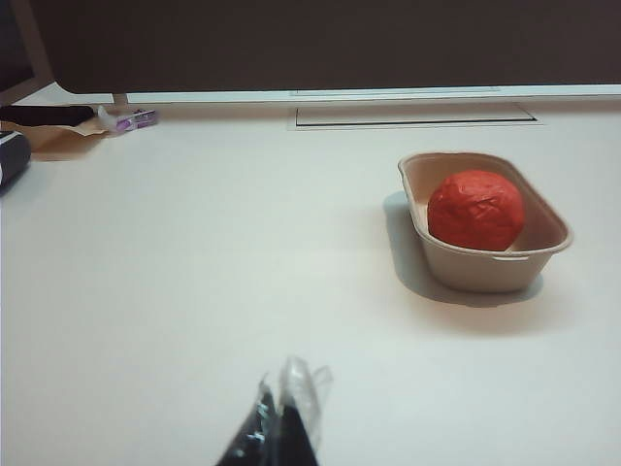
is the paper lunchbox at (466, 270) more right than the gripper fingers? yes
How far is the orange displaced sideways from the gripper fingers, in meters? 0.127 right
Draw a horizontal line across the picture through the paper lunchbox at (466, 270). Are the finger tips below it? yes
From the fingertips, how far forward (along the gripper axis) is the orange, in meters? 0.240
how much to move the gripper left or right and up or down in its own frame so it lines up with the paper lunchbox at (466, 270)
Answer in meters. 0.116 right, 0.101 down
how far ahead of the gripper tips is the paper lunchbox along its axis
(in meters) 0.208
